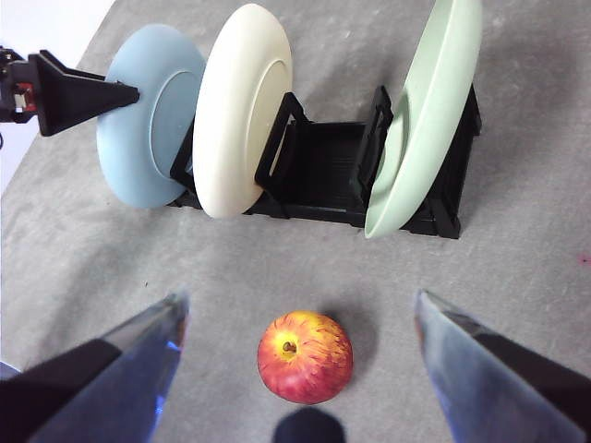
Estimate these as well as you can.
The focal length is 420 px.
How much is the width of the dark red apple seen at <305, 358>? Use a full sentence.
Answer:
A gripper closing on the dark red apple seen at <305, 358> needs an opening of about 7.7 centimetres.
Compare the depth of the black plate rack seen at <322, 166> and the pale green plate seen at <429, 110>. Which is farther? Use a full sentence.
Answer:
Comparing how far the black plate rack seen at <322, 166> and the pale green plate seen at <429, 110> are from the camera, the farther is the black plate rack.
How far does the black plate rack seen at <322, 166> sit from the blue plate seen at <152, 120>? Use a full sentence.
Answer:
The distance from the blue plate seen at <152, 120> to the black plate rack seen at <322, 166> is 18.2 centimetres.
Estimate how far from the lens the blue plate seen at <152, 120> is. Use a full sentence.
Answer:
The camera sees the blue plate seen at <152, 120> at a depth of 42.0 centimetres.
